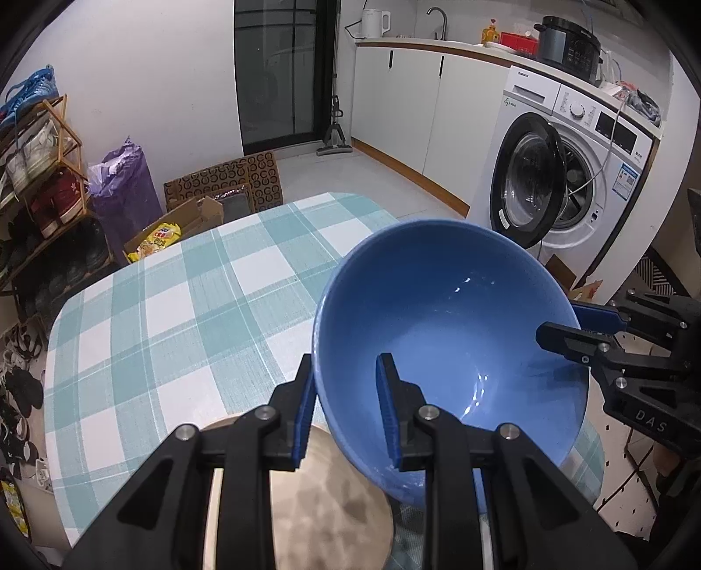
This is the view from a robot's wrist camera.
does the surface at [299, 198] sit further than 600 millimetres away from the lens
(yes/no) Yes.
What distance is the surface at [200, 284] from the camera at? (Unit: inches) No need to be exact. 14 inches.
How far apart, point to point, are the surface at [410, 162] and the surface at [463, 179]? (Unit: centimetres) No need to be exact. 40 centimetres.
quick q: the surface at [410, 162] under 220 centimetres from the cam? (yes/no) Yes.
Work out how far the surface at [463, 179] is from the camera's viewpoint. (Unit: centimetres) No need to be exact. 119 centimetres.
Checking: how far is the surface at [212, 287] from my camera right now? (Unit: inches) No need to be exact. 14 inches.
